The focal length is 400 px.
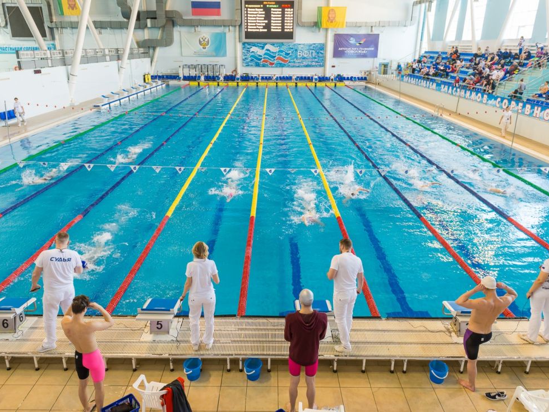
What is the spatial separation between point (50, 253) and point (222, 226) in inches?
145

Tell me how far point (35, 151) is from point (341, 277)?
10.7 metres

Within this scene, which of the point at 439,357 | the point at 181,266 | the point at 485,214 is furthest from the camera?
the point at 485,214

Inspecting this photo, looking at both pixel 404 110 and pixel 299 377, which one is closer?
pixel 299 377

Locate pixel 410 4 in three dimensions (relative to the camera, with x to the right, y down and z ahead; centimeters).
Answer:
(993, -1466, 2926)

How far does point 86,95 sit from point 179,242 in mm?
16926

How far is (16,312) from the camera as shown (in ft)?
12.6

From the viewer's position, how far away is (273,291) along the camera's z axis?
17.5ft

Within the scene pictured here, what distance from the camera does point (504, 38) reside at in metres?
21.7

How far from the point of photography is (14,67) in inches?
603

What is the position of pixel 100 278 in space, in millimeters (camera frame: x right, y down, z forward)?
(-2376, 993, 5433)

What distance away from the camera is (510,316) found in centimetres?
477

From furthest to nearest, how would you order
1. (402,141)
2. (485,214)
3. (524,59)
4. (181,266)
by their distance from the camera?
(524,59) > (402,141) > (485,214) > (181,266)

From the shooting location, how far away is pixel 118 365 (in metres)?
3.70

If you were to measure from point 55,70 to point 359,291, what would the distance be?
722 inches

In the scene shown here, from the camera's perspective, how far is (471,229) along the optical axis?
6.97 m

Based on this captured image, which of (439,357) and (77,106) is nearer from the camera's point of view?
(439,357)

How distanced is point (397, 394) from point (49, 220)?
6386mm

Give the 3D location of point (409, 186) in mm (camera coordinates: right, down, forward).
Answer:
(3007, -430, 8936)

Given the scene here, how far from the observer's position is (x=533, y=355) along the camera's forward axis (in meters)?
3.71

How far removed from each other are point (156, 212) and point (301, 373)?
4734 mm

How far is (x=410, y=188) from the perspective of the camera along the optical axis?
8.79m

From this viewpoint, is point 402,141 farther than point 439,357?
Yes
